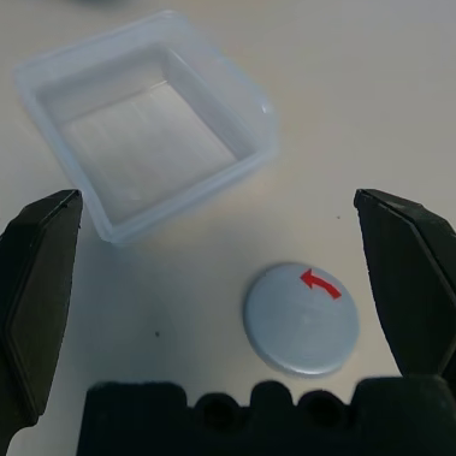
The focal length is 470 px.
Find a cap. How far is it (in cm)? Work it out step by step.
Pixel: (302, 321)
Edges: (243, 300), (356, 338)
Span in the image = √((356 − 243)² + (338 − 300)²) = 119 px
Actual span ≈ 5.4 cm
Depth = focal length × actual span ÷ span in the image = 470 × 5.4 ÷ 119 = 21.3 cm
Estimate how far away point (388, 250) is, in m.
0.10
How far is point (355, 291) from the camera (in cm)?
23.1
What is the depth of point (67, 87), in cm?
28.1
